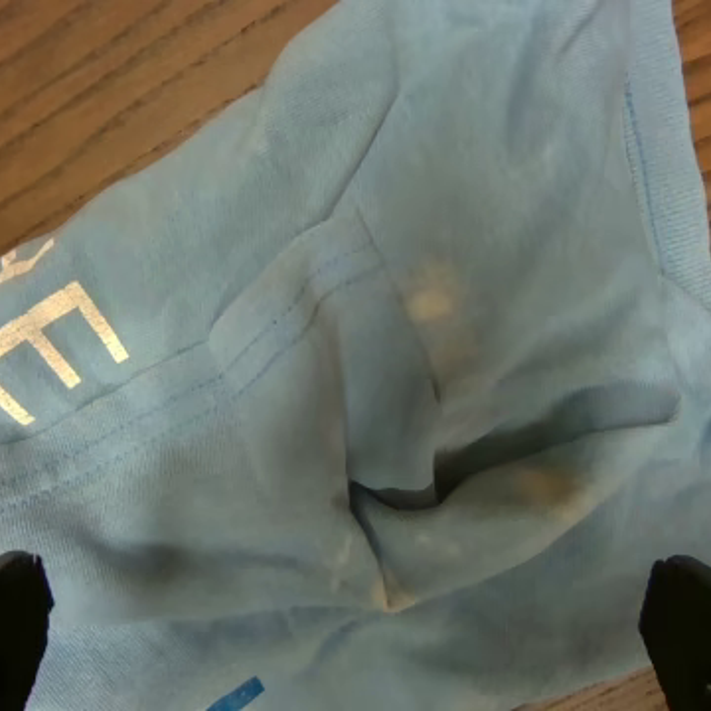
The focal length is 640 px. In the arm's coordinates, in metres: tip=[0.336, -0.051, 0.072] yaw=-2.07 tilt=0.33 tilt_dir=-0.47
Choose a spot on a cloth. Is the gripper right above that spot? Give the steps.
Cloth: at (354, 397)
Going straight down, the gripper lands at: (348, 470)
Error right in the image ~ 0.002 m
Error up in the image ~ 0.017 m
Image right, in the arm's axes = (cos(yaw), sin(yaw)) = (cos(-2.07), sin(-2.07)) = (-0.479, -0.878)
Image up, in the arm's axes = (-sin(yaw), cos(yaw)) = (0.878, -0.479)
Move = error right * image right + error up * image up = 0.002 * (-0.479, -0.878) + 0.017 * (0.878, -0.479) = (0.014, -0.010) m
Target = tip + move = (0.336, -0.051) + (0.014, -0.010) = (0.350, -0.061) m
Length of the move = sqrt(0.014**2 + (-0.010)**2) = 0.017 m
Lined up (within 0.02 m)? 0.017 < 0.02, so yes
